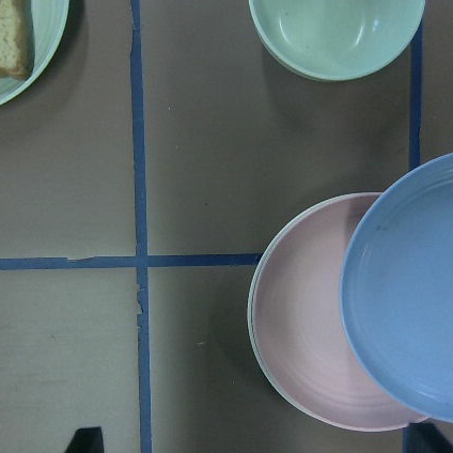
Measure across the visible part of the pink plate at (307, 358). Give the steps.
Physical size ~ 19.3 cm
Edge pixels: (303, 212), (348, 428)
Apparent size = sqrt((348 - 303)**2 + (428 - 212)**2) = 221 px
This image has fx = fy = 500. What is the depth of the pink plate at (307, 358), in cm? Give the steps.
Distance = focal length * physical size / apparent size = 500 * 19.3 / 221 = 43.7 cm
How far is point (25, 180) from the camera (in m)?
0.434
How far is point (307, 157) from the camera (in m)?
0.443
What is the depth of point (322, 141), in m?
0.442
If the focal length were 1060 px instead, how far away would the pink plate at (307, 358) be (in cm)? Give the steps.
Distance = focal length * physical size / apparent size = 1060 * 19.3 / 221 = 92.6 cm
